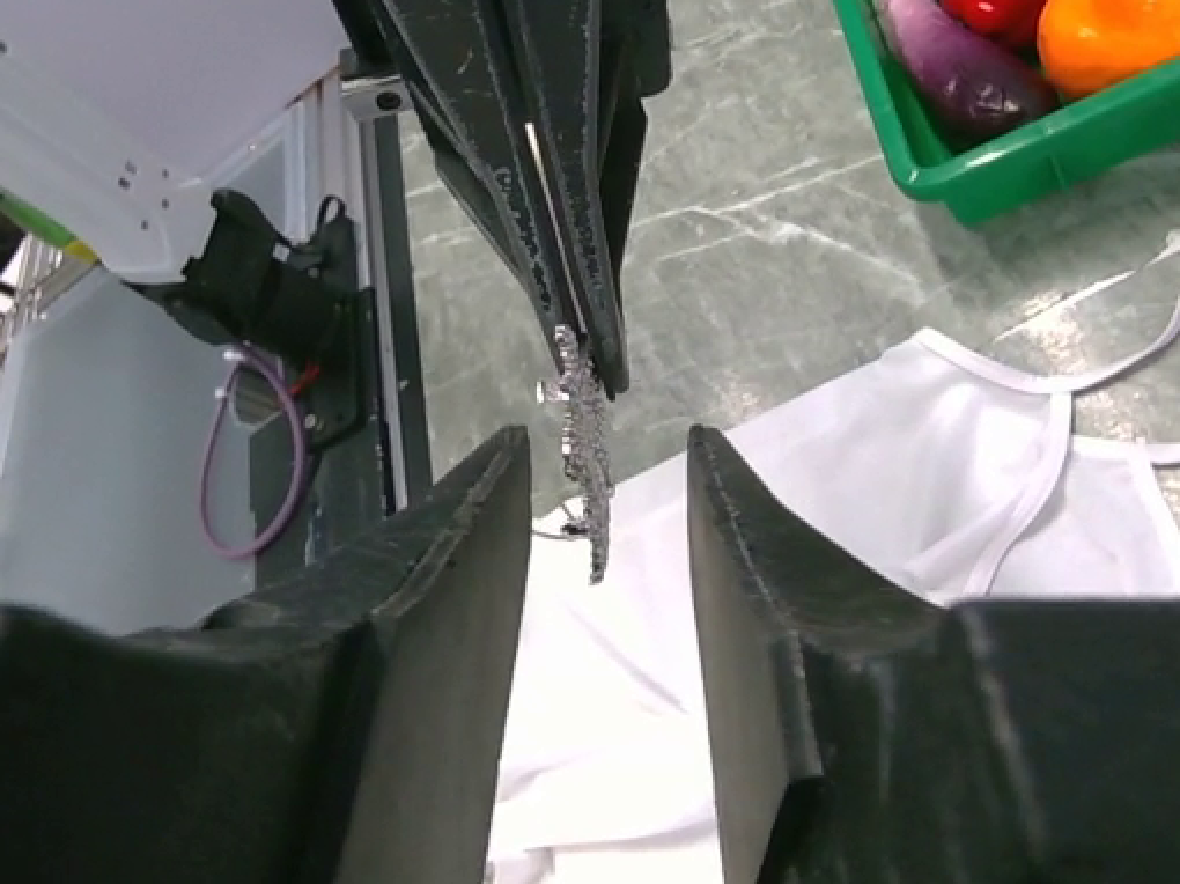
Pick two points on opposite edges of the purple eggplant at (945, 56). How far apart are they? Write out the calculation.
Real size ≈ 3.6 cm
Opposite edges: (921, 90), (966, 28)
Size in the image = √((966 − 921)² + (90 − 28)²) = 77 px
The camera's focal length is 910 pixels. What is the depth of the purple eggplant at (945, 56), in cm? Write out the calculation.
Distance from the camera = focal length × real size ÷ size in the image = 910 × 3.6 ÷ 77 = 42.5 cm
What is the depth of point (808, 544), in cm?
9.4
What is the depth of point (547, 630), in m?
0.465
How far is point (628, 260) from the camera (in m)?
0.552
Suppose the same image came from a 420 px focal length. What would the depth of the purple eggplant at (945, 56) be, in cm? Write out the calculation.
Distance from the camera = focal length × real size ÷ size in the image = 420 × 3.6 ÷ 77 = 19.6 cm
